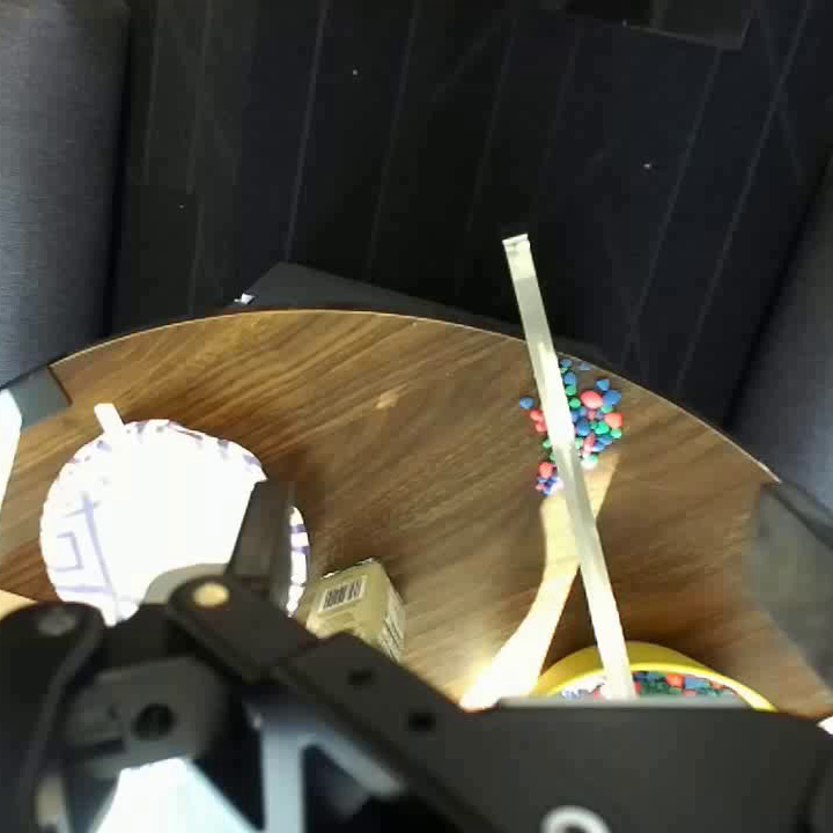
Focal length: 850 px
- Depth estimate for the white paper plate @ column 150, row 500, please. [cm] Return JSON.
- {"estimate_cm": 49}
